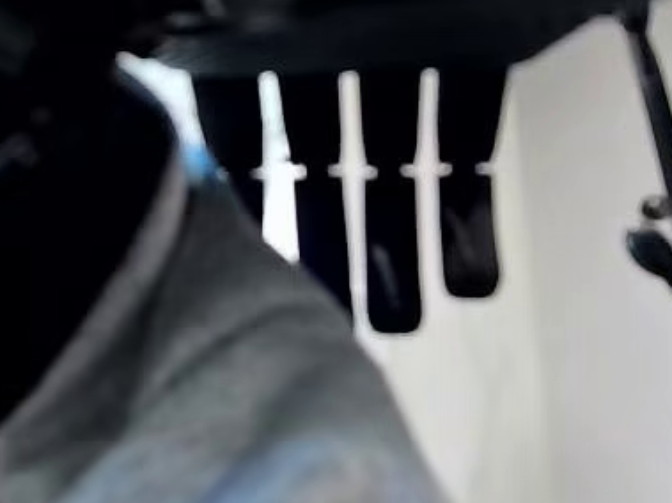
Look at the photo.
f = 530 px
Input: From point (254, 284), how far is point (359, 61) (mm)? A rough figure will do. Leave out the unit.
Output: 40
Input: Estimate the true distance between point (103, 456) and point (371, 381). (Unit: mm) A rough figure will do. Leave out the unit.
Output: 43
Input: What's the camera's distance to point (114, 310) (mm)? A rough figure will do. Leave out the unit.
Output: 83
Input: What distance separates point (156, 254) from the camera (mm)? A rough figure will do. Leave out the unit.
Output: 85
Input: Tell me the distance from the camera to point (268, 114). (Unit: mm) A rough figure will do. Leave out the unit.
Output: 101
